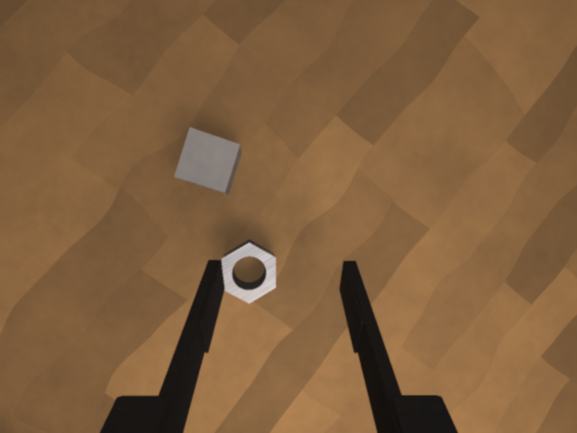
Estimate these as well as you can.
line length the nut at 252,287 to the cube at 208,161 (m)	0.080
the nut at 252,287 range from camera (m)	0.174
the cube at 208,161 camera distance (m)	0.152
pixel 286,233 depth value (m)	0.188
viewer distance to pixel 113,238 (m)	0.174
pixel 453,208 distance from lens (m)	0.204
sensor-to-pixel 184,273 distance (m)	0.180
